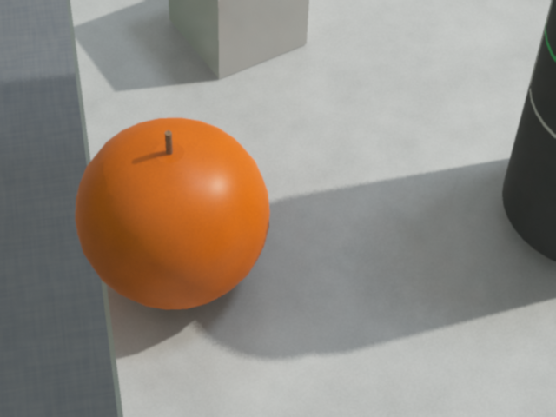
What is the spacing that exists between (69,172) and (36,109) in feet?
0.36

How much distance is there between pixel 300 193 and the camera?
20.07 inches

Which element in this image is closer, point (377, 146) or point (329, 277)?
point (329, 277)

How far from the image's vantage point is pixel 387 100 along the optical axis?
54.8 centimetres

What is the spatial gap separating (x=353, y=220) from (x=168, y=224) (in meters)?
0.11

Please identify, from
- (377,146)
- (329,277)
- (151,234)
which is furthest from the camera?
(377,146)

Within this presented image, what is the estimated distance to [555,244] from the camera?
0.47m

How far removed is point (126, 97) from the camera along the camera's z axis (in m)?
0.54

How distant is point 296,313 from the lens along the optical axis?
469 millimetres

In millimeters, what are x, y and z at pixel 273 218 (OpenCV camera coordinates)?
(-2, 4, 500)

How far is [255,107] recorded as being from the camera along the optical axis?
1.780ft

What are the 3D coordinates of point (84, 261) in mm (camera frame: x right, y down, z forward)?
(-203, 55, 1243)

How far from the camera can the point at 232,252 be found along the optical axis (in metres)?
0.43

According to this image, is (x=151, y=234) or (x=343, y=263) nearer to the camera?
(x=151, y=234)

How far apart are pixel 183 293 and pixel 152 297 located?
1.2 centimetres

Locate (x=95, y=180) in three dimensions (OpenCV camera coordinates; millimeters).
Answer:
(-67, -10, 434)

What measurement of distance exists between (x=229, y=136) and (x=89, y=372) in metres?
0.75

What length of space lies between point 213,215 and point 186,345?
0.204 ft

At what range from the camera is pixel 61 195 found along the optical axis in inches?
51.22

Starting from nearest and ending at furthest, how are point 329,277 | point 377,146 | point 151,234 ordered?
point 151,234 → point 329,277 → point 377,146

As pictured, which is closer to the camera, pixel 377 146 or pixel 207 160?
pixel 207 160

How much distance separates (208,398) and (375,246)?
9.9 cm

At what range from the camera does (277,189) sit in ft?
1.68
